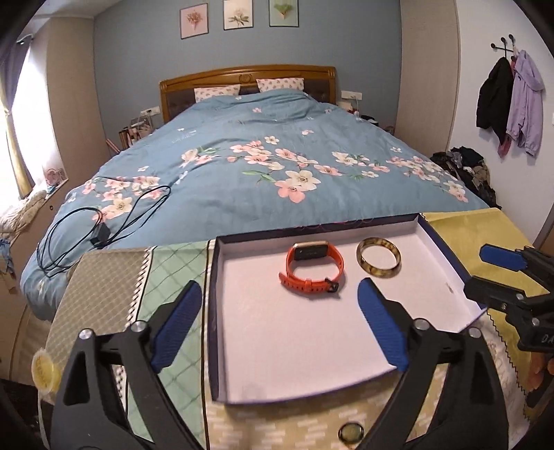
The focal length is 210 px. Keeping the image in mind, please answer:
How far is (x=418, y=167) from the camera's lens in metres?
0.709

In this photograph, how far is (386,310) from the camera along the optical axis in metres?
0.076

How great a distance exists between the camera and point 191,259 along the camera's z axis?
0.825ft

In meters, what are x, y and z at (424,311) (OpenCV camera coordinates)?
(0.161, 0.098, 0.181)

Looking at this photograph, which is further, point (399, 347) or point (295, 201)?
point (295, 201)

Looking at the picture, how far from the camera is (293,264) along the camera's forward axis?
0.803ft

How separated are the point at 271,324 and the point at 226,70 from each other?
2.210 m

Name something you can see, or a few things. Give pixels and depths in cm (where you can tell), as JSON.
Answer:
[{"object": "blue floral bed", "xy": [277, 167], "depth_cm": 57.8}, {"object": "orange smart band", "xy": [312, 266]}, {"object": "tortoiseshell bangle", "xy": [378, 261]}, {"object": "shallow dark-rimmed box", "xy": [214, 312], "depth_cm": 17.6}, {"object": "black cable", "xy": [97, 223]}]

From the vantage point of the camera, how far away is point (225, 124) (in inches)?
38.13

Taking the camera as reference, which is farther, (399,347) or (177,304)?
(177,304)

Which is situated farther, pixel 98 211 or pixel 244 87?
pixel 244 87

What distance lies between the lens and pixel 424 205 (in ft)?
1.564

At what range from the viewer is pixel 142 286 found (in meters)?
0.214

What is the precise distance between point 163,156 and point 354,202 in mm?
804

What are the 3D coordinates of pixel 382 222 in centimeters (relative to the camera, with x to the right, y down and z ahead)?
(14.1, -0.1, 26.8)

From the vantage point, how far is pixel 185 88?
1.645m

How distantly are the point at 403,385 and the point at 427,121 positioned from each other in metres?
2.405

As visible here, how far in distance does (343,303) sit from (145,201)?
0.616m
